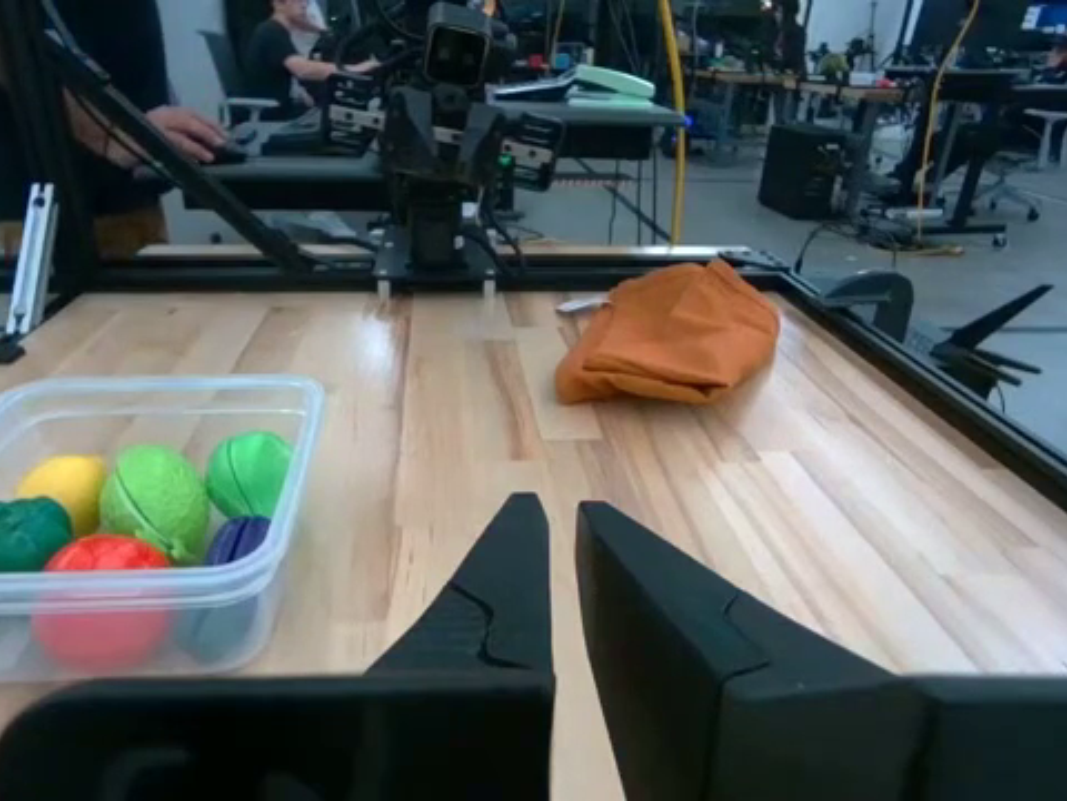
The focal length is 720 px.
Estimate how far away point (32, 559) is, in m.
0.300
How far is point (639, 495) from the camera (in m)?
0.427
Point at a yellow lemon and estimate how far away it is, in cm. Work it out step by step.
Pixel: (67, 477)
Opposite edges: (40, 465), (99, 505)
Span in the image = sqrt((99 - 40)^2 + (505 - 465)^2) = 71 px
Physical span: about 3.6 cm
Distance = focal length * physical span / span in the image = 720 * 3.6 / 71 = 36.5 cm
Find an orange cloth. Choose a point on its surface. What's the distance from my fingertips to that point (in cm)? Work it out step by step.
Where the fingertips would meet: at (548, 529), depth: about 10.9 cm
Orange cloth: at (679, 337), depth: about 58.0 cm
Forward = object depth - fingertip depth = 58.0 - 10.9 = 47.1 cm
Right of the fingertips: about 15.1 cm
Down from the fingertips: about -7.4 cm
Distance = sqrt(forward^2 + right^2 + down^2) = sqrt(47.1^2 + 15.1^2 + (-7.4)^2) = 50.0 cm
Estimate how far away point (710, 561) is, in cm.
37.5
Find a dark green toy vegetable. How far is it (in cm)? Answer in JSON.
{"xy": [3, 537], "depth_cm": 29.9}
